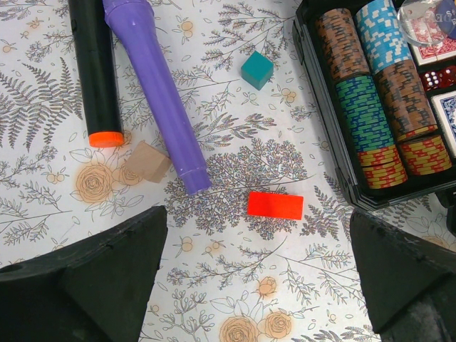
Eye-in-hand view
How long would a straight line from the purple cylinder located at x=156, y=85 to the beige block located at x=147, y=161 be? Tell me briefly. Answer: roughly 7.7 cm
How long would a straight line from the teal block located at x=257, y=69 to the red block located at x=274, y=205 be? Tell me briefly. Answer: roughly 14.1 cm
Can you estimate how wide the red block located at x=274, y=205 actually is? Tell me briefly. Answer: Around 2.4 cm across.
